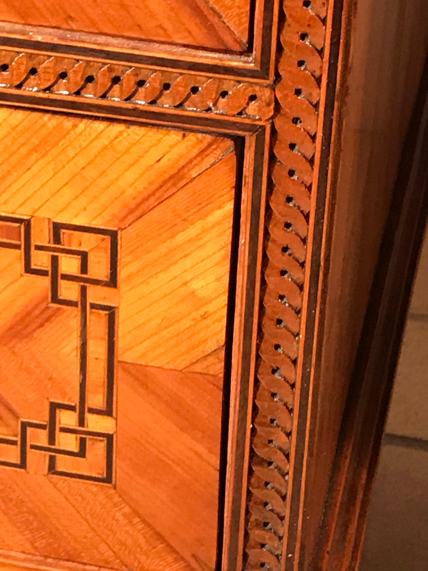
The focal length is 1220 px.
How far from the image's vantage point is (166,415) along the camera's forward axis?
0.57 m

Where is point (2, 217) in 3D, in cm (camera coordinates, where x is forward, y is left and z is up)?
(54, 9, 3)

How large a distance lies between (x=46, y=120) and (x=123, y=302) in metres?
0.09

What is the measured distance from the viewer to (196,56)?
489 millimetres

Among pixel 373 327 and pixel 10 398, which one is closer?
pixel 10 398

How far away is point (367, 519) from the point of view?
0.86m

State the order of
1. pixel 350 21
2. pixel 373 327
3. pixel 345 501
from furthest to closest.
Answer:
1. pixel 373 327
2. pixel 345 501
3. pixel 350 21

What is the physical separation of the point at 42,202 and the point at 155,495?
0.16 m

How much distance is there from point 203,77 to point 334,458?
0.32m

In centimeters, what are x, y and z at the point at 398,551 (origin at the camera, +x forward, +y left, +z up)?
(89, -13, -19)

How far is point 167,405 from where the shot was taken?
22.5 inches

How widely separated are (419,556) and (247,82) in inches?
19.6

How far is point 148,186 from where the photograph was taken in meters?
0.52

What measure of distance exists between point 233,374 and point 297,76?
15cm

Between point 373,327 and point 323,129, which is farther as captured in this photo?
point 373,327

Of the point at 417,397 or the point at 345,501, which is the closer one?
the point at 345,501

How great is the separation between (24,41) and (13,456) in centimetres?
21

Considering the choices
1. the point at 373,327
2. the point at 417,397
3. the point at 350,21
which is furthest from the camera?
the point at 417,397

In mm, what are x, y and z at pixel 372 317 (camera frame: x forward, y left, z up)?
(880, -114, -23)

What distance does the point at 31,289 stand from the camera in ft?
1.83

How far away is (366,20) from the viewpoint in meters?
0.53

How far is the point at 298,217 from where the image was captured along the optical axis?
513 mm

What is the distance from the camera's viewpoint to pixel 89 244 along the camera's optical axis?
543mm
